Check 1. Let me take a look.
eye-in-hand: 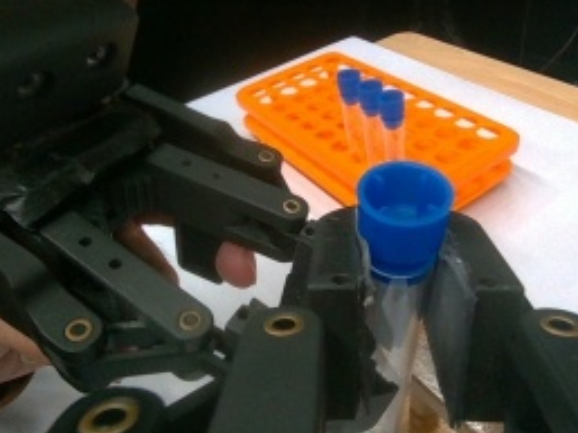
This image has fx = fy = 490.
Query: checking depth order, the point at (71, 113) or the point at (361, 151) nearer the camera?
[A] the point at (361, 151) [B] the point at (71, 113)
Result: [B] the point at (71, 113)
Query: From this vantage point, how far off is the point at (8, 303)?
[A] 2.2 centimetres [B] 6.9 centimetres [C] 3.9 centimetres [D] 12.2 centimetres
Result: [D] 12.2 centimetres
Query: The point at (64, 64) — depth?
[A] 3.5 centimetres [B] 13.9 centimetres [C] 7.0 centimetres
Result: [B] 13.9 centimetres
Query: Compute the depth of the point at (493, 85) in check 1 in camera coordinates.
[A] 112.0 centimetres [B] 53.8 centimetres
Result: [B] 53.8 centimetres
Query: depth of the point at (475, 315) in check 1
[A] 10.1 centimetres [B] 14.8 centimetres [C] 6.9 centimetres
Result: [C] 6.9 centimetres
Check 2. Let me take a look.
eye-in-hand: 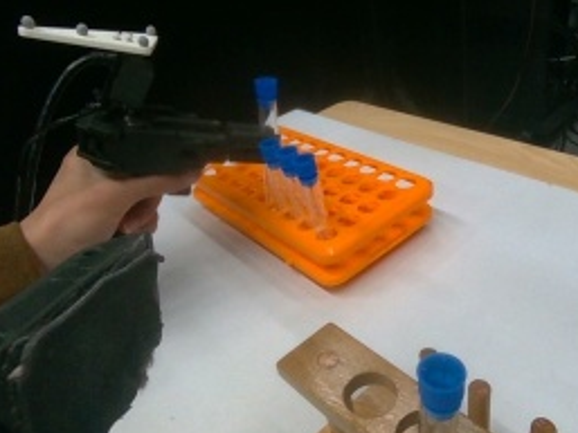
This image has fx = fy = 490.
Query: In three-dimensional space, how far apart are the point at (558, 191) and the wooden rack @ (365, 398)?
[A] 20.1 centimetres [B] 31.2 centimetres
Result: [B] 31.2 centimetres
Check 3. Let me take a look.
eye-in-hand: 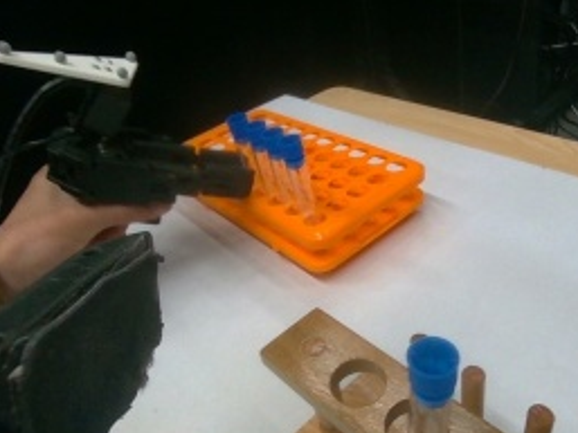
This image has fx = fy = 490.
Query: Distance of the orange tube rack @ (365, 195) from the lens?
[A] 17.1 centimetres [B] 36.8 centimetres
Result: [B] 36.8 centimetres
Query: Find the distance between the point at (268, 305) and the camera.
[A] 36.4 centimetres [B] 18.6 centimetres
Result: [A] 36.4 centimetres
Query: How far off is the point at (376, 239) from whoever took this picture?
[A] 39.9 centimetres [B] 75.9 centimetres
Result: [A] 39.9 centimetres
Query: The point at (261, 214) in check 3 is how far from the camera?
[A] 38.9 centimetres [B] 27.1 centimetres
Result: [A] 38.9 centimetres
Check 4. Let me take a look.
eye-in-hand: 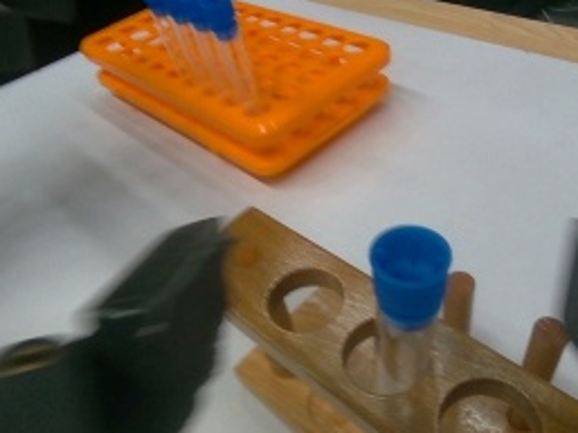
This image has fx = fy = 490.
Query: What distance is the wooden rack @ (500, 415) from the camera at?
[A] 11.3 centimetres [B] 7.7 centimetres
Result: [A] 11.3 centimetres
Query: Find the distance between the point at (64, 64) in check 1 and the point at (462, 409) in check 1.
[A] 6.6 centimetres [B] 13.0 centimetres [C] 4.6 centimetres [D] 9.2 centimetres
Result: [B] 13.0 centimetres
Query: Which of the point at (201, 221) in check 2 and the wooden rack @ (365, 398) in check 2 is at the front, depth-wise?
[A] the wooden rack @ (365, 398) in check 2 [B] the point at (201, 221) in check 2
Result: [A] the wooden rack @ (365, 398) in check 2
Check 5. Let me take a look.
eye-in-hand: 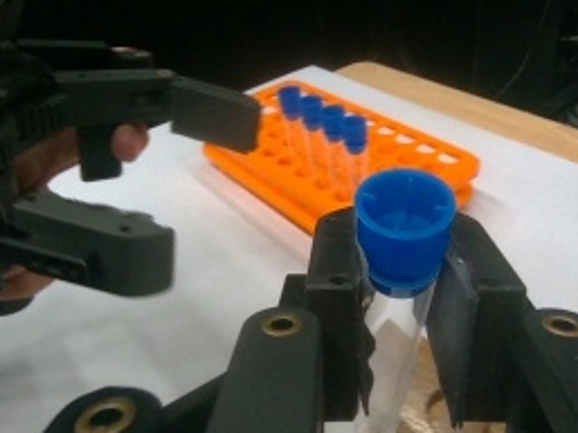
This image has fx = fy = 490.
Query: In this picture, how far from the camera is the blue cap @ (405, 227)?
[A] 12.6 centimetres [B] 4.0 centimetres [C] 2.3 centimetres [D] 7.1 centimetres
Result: [D] 7.1 centimetres
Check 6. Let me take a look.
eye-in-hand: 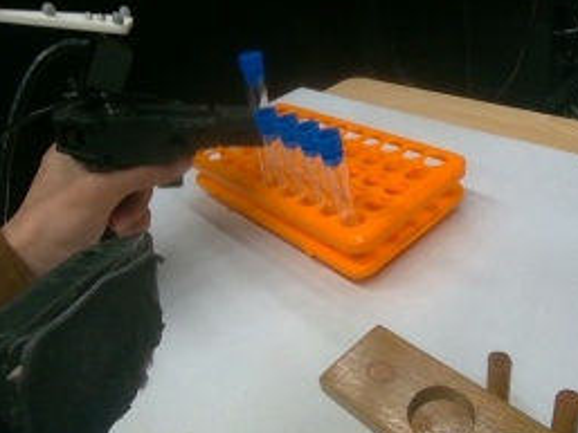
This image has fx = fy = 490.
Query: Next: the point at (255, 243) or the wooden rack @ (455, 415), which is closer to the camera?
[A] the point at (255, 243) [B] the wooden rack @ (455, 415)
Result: [B] the wooden rack @ (455, 415)
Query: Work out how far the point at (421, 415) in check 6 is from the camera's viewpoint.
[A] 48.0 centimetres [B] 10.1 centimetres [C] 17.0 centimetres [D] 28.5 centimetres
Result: [C] 17.0 centimetres
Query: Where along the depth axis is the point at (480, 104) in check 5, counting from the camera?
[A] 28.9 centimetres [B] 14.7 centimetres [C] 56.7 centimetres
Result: [C] 56.7 centimetres
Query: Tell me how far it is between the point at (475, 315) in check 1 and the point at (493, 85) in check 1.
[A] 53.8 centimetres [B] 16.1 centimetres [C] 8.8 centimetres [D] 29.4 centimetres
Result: [A] 53.8 centimetres
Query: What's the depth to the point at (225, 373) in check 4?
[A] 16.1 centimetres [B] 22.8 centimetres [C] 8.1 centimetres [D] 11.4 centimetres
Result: [B] 22.8 centimetres
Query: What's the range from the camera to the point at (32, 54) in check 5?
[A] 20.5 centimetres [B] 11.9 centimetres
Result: [A] 20.5 centimetres
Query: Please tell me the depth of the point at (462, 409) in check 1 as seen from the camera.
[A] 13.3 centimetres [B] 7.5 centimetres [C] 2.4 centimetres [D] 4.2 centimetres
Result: [B] 7.5 centimetres
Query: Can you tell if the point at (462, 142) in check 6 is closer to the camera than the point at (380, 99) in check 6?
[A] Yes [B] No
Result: [A] Yes
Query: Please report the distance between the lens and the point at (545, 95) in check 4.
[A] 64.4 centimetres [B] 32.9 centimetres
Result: [B] 32.9 centimetres
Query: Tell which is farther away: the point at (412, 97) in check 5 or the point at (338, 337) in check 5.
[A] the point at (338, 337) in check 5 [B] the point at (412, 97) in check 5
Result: [B] the point at (412, 97) in check 5
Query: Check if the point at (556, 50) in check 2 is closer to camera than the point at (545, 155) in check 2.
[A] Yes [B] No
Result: [B] No
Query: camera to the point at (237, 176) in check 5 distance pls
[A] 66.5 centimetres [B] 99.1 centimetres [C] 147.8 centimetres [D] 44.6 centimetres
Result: [D] 44.6 centimetres
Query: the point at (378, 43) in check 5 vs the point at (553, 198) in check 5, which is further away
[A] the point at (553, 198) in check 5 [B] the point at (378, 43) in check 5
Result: [B] the point at (378, 43) in check 5
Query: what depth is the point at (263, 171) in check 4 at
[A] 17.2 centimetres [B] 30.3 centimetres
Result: [B] 30.3 centimetres
